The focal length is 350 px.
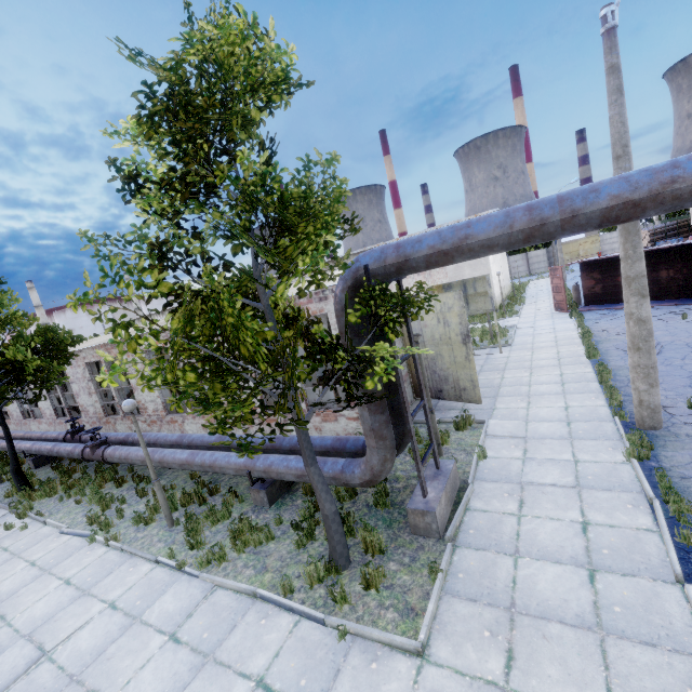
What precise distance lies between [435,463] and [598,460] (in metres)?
3.55

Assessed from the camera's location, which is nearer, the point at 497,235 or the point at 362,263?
the point at 497,235

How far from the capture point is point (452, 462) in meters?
7.67

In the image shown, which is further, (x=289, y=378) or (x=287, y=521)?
(x=287, y=521)

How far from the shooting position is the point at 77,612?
6.70 metres

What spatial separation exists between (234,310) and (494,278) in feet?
97.2

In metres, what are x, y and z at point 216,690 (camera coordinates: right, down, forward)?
(-1.75, 4.67, 4.70)

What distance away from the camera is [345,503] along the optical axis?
320 inches

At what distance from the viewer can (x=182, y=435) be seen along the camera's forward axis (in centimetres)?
1197

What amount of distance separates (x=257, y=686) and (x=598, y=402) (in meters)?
10.4

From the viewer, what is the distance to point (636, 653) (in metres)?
4.01

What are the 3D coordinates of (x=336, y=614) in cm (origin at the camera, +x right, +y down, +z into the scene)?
(-14, 418, 538)

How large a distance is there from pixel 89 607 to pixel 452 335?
36.9ft

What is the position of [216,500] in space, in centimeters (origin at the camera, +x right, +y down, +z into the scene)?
(-361, 431, 968)

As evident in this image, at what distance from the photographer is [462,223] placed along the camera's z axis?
5047mm

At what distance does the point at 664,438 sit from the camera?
7699 millimetres

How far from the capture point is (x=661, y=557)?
199 inches

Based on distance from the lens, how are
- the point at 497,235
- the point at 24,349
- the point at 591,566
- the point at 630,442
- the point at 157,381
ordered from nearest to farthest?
the point at 157,381 < the point at 497,235 < the point at 591,566 < the point at 630,442 < the point at 24,349

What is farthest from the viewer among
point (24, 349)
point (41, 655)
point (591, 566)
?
point (24, 349)

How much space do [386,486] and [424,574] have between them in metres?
2.29

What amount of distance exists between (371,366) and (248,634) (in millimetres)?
4656

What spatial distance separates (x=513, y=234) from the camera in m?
4.66

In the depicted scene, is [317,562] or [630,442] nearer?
[317,562]
